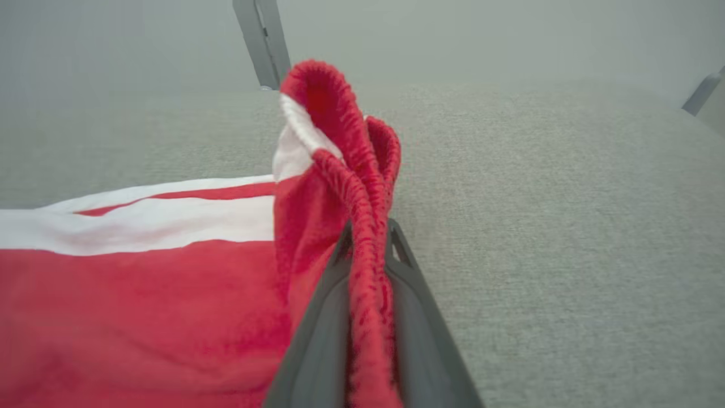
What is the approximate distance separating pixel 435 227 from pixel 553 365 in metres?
0.081

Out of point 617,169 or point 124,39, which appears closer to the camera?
point 617,169

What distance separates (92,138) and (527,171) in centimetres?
36.7

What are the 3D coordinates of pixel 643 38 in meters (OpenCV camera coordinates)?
(0.549, -0.319, 0.517)

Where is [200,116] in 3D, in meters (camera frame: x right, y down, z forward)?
(-0.152, -0.081, 0.263)

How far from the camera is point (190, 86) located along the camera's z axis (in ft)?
1.889

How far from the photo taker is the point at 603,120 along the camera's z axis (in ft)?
0.763

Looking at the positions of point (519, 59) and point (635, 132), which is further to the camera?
point (519, 59)

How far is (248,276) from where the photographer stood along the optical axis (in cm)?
14.2

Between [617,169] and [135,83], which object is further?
[135,83]

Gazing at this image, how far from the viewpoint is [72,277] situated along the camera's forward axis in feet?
0.460

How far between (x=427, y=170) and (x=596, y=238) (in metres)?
0.104

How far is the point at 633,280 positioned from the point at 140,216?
27.2cm

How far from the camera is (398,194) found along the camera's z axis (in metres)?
0.179

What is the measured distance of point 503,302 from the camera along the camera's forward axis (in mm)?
133

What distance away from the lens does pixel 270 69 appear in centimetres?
56.0

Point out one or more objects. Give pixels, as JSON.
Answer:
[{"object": "elastic waistband", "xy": [362, 170]}]

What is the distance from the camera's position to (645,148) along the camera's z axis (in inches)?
8.18
